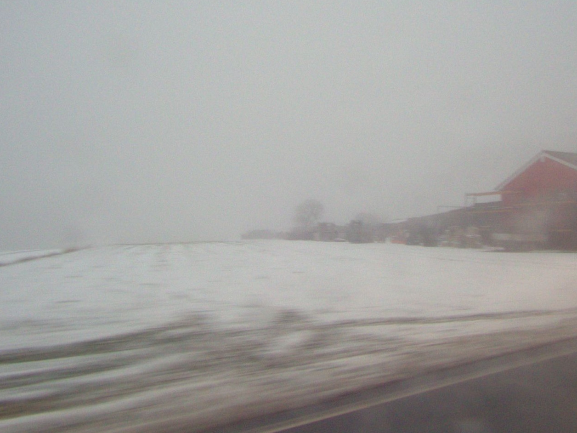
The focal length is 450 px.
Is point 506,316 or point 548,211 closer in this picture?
point 506,316

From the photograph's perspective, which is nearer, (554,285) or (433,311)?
(433,311)

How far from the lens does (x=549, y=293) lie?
985cm

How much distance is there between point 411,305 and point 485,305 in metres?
1.40

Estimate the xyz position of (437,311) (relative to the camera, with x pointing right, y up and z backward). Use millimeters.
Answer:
(2765, -1688, -8235)

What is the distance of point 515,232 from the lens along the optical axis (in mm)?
29948

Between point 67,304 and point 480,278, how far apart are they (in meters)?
10.4

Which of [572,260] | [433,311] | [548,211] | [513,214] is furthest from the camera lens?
[513,214]

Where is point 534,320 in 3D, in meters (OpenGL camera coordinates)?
(4.00, -1.62, -7.13)

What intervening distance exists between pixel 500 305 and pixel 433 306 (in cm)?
121

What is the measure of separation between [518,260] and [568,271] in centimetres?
543

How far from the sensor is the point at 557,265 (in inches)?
687

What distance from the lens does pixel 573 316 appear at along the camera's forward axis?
7.16m

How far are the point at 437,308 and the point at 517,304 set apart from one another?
150 cm

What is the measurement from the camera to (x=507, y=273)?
14253 mm

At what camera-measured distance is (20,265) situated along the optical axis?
16869 mm

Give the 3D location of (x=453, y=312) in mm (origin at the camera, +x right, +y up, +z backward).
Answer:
(3041, -1702, -8171)

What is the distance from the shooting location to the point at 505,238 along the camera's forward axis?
3052cm

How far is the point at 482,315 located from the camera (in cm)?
785

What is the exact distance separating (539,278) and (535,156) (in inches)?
1003

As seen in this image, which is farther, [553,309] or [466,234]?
[466,234]

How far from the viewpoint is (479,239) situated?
33.8 m

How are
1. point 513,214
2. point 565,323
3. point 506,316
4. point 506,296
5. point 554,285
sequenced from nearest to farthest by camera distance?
1. point 565,323
2. point 506,316
3. point 506,296
4. point 554,285
5. point 513,214
